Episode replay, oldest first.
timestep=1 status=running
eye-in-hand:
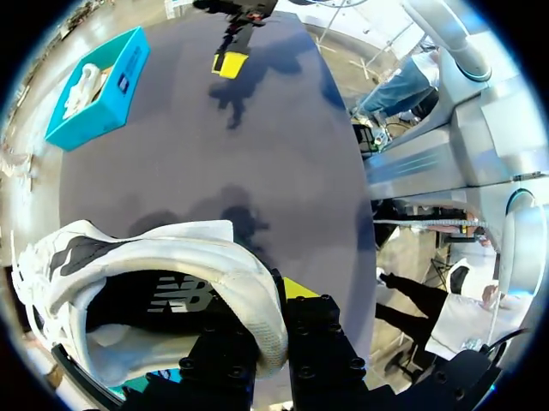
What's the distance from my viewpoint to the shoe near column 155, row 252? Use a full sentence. The camera sees the shoe near column 155, row 252 at a depth of 6.9 cm.
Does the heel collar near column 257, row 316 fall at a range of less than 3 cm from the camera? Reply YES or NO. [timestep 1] NO.
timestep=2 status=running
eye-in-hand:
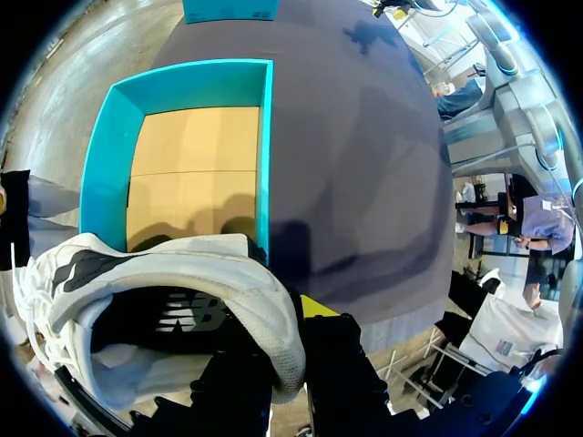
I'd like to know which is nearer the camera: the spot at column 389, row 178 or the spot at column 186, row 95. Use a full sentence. In this photo, of the spot at column 389, row 178 and the spot at column 186, row 95, the one closer to the camera is the spot at column 186, row 95.
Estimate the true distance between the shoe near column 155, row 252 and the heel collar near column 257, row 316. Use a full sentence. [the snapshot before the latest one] The straight-line distance between the shoe near column 155, row 252 and the heel collar near column 257, row 316 is 5.4 cm.
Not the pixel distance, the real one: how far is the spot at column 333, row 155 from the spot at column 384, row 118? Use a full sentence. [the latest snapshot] The spot at column 333, row 155 and the spot at column 384, row 118 are 21.7 cm apart.
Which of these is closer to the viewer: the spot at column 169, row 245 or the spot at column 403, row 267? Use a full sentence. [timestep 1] Looking at the spot at column 169, row 245 and the spot at column 403, row 267, what sits nearer the lens is the spot at column 169, row 245.
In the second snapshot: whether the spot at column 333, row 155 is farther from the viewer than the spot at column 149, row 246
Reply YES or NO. YES.
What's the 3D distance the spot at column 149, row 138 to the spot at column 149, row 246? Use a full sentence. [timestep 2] The straight-line distance between the spot at column 149, row 138 and the spot at column 149, row 246 is 22.4 cm.
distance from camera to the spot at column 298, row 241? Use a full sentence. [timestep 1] The depth of the spot at column 298, row 241 is 41.0 cm.
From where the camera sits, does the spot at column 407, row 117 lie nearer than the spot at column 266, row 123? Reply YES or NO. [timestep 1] NO.
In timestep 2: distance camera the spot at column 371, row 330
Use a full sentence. Looking through the camera, the spot at column 371, row 330 is about 41.1 cm away.
